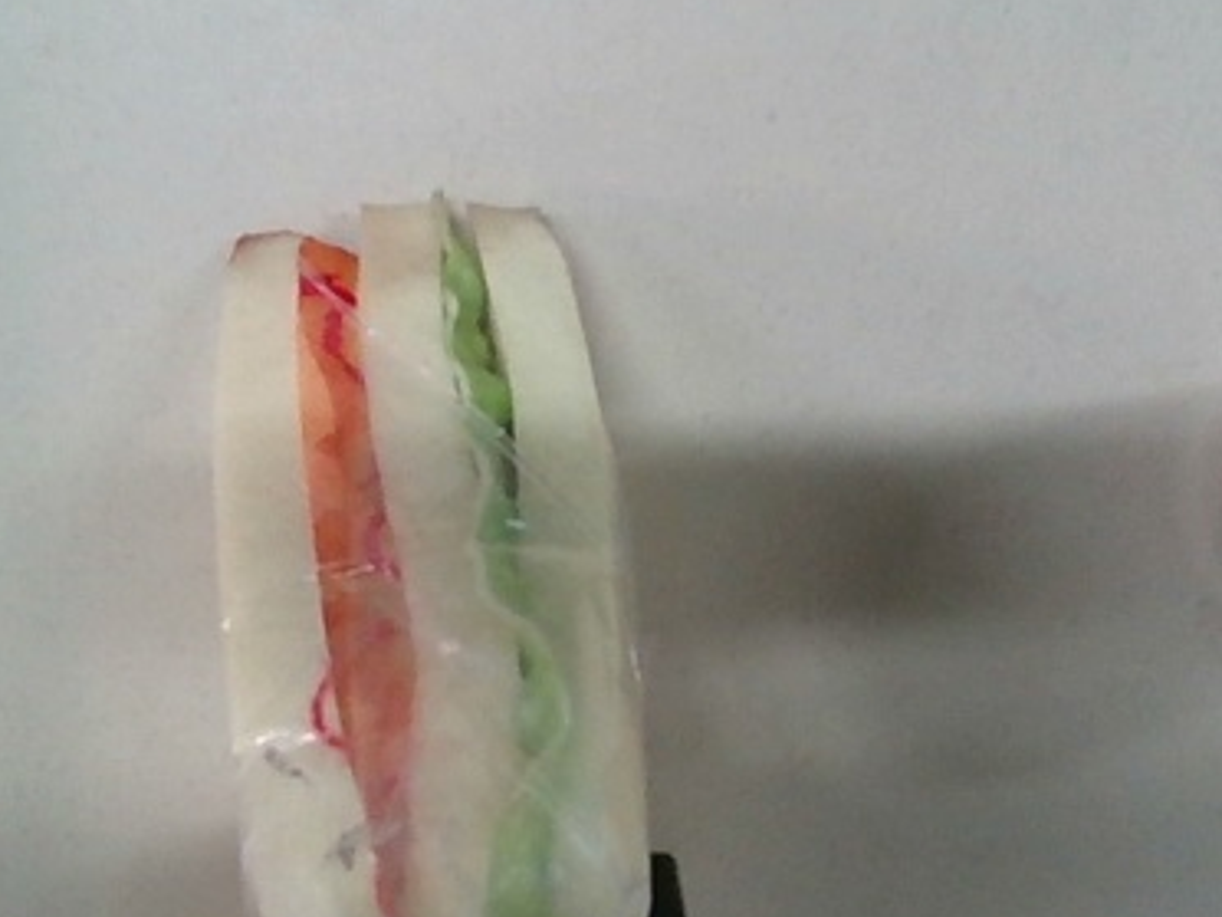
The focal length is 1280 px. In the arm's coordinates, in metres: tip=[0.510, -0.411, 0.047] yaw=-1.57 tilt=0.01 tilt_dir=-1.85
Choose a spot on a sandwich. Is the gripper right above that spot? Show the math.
Sandwich: at (438, 698)
Going straight down, the gripper lands at: (467, 861)
Error right in the image: about 0.000 m
Error up in the image: about 0.033 m
Image right, in the arm's axes = (cos(yaw), sin(yaw)) = (cos(-1.57), sin(-1.57)) = (0.001, -1.000)
Image up, in the arm's axes = (-sin(yaw), cos(yaw)) = (1.000, 0.001)
Move = error right * image right + error up * image up = 0.000 * (0.001, -1.000) + 0.033 * (1.000, 0.001) = (0.033, 0.000) m
New position = tip + move = (0.510, -0.411) + (0.033, 0.000) = (0.543, -0.411) m
Length of the move = sqrt(0.033^2 + 0.000^2) = 0.033 m
Lined up (within 0.02 m)? 0.033 >= 0.02, so no
